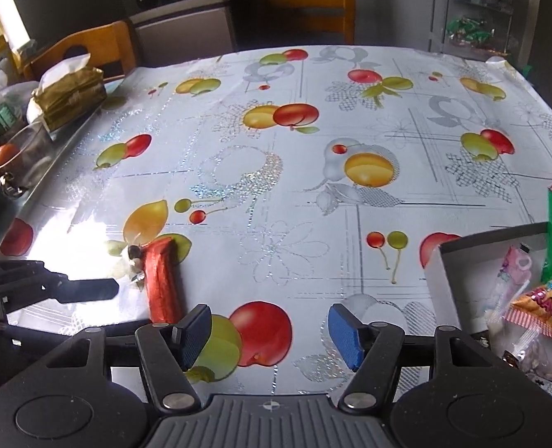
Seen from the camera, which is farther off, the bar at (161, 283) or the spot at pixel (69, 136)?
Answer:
The spot at pixel (69, 136) is the more distant one.
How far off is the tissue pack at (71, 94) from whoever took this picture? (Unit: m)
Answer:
Depth: 0.447 m.
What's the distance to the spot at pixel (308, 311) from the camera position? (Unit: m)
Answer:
0.225 m.
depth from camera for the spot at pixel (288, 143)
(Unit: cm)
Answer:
I'd estimate 34.9 cm.
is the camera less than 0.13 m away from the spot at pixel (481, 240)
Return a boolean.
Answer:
false
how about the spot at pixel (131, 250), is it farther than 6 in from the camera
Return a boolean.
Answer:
true
